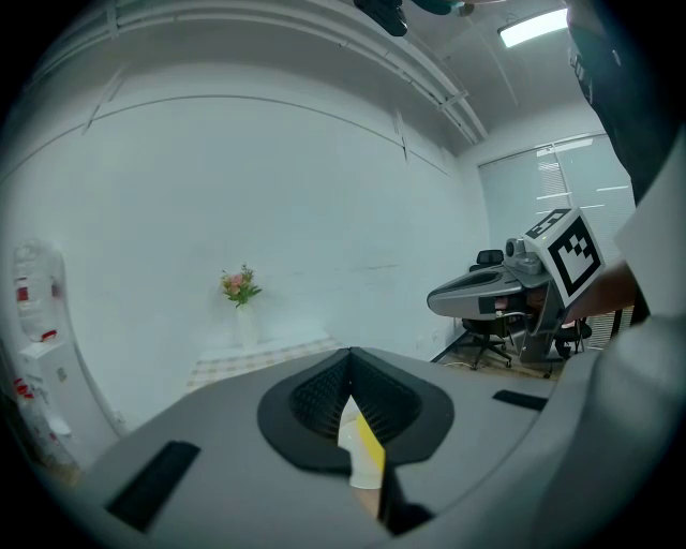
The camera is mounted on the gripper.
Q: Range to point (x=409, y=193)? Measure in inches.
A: 50.1 in.
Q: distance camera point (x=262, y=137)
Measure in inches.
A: 26.1 in.
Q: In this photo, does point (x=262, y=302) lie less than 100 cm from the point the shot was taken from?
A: Yep.
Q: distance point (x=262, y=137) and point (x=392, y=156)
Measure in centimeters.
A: 103.9 cm.
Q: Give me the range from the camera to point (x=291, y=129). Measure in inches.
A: 29.4 in.
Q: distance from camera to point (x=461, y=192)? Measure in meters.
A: 1.897 m.
